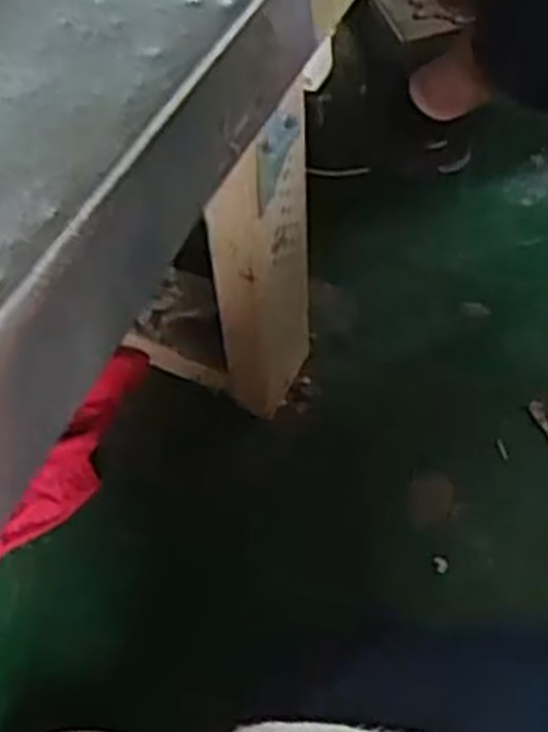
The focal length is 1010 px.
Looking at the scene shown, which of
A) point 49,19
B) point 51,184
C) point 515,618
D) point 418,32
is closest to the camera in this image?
point 51,184

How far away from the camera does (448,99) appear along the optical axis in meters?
1.176

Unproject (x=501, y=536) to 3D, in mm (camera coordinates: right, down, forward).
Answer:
(230, 172, 1005)

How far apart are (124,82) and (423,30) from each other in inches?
38.77

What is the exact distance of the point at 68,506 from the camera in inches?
41.27

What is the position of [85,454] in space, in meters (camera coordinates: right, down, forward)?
(-0.193, 0.092, 1.049)

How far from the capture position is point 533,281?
120.7cm

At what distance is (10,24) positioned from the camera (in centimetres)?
38.8

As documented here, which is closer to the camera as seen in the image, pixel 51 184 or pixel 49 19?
pixel 51 184

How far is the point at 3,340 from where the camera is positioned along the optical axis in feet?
1.031

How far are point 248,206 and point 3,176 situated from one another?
46.6cm

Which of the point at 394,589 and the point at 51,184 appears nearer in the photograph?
the point at 51,184

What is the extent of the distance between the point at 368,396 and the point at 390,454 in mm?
74

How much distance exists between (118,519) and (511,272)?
55.5 centimetres

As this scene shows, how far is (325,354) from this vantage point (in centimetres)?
112.0

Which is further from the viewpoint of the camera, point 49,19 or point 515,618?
point 515,618

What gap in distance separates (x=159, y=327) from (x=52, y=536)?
0.236m

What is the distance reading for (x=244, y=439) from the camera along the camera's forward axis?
1034 millimetres

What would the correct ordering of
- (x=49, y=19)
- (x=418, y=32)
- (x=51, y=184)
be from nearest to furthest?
(x=51, y=184) → (x=49, y=19) → (x=418, y=32)

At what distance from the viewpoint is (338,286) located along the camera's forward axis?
1.167m

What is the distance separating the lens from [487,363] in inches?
44.08

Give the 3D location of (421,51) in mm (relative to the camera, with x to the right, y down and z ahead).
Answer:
(185, -393, 1259)

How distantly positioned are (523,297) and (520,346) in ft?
0.259
